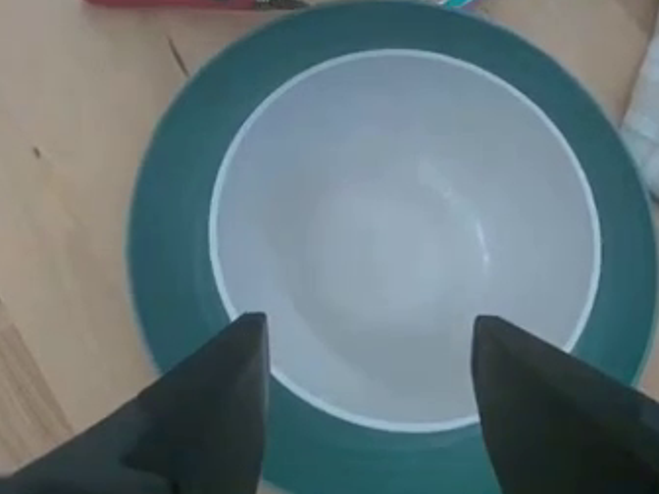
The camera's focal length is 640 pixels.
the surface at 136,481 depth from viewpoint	5.4 centimeters
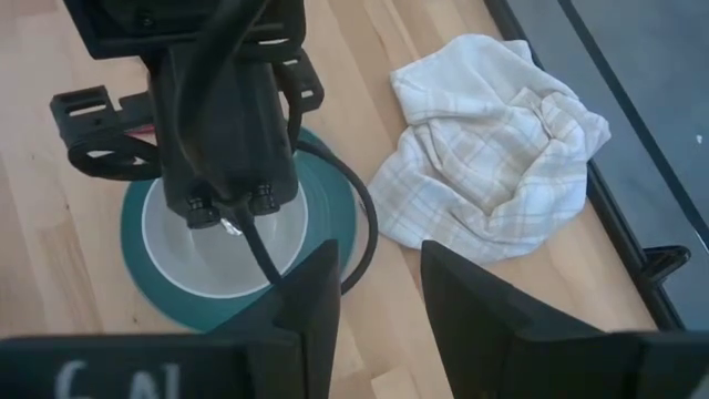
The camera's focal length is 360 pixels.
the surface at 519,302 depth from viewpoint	6.8 centimeters
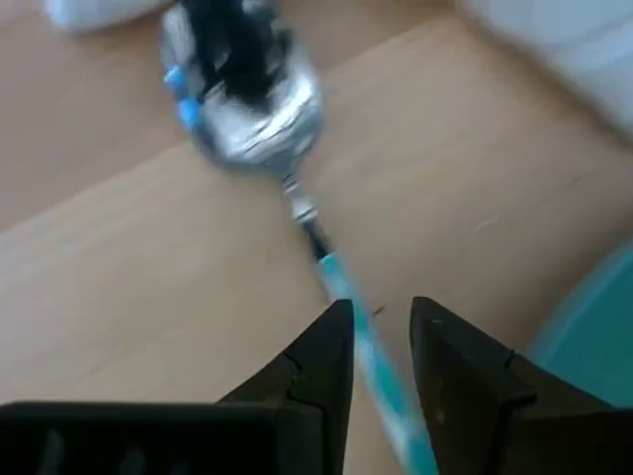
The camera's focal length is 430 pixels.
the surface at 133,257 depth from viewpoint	12.5 centimeters
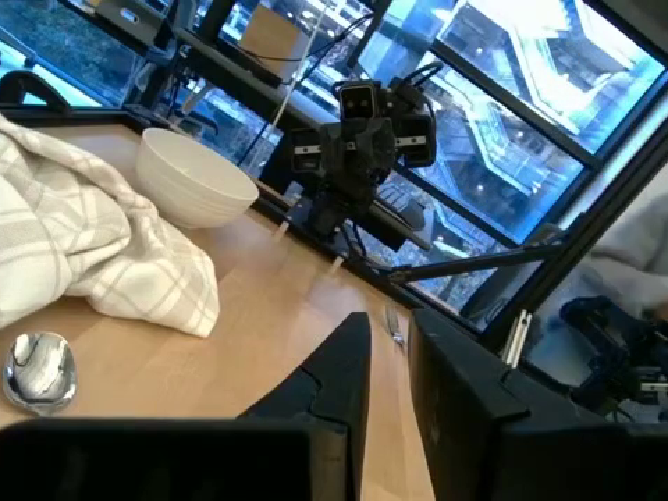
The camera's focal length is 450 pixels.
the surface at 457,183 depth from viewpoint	340.7 centimeters
